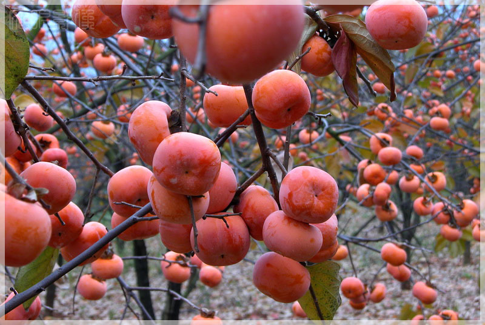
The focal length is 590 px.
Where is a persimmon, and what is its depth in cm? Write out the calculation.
Location: (187, 164)
Edges: (153, 157), (219, 169)
Apparent size = √((219 − 153)² + (169 − 157)²) = 67 px
Actual size ≈ 6.3 cm
Distance from the camera = focal length × actual size / apparent size = 590 × 6.3 / 67 = 55.5 cm
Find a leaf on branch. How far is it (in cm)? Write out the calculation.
Location: (367, 48)
Edges: (339, 14), (395, 98)
Apparent size = √((395 − 339)² + (98 − 14)²) = 101 px
Actual size ≈ 11.4 cm
Distance from the camera = focal length × actual size / apparent size = 590 × 11.4 / 101 = 66.6 cm
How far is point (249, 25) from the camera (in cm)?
41.9
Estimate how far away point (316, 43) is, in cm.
68.0
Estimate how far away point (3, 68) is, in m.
0.61
